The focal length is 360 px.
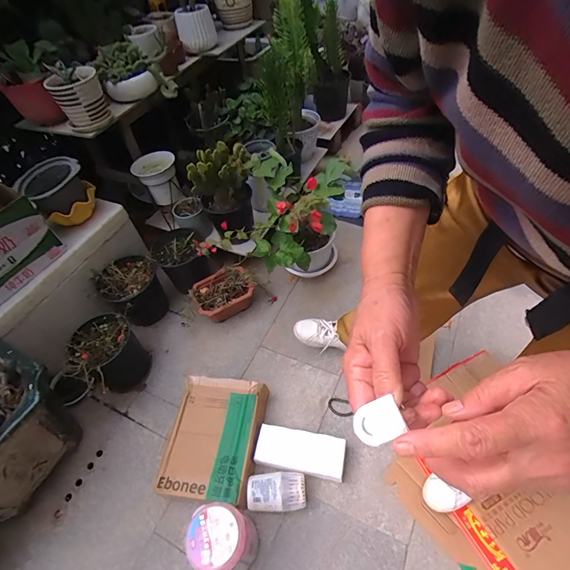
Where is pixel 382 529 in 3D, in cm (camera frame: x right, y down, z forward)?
(24.3, 61.1, 89.2)

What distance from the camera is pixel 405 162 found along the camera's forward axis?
1.102ft

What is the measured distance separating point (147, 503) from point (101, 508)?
0.444ft

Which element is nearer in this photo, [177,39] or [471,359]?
[471,359]

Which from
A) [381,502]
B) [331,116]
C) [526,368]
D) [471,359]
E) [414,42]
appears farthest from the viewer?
[331,116]

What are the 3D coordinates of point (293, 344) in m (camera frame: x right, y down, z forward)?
(0.028, 0.212, 1.264)

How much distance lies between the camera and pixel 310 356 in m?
1.227

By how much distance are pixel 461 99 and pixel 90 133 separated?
4.324ft

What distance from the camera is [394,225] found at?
1.079ft

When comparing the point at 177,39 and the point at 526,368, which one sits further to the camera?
the point at 177,39

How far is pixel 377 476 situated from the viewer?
966 millimetres

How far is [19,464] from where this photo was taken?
929 mm

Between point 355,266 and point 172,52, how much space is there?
3.668ft

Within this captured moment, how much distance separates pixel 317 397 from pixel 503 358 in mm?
596

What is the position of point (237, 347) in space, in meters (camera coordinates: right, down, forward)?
(-0.169, 0.224, 1.284)

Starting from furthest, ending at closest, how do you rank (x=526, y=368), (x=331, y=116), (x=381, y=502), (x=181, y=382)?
(x=331, y=116) → (x=181, y=382) → (x=381, y=502) → (x=526, y=368)

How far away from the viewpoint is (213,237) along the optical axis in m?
1.546

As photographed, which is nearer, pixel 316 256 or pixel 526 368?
pixel 526 368

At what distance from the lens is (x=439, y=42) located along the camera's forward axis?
23.4cm

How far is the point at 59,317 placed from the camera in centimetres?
123.5

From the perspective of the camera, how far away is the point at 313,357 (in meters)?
1.224

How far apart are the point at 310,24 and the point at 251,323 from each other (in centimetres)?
138.6

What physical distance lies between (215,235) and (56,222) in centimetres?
58.1
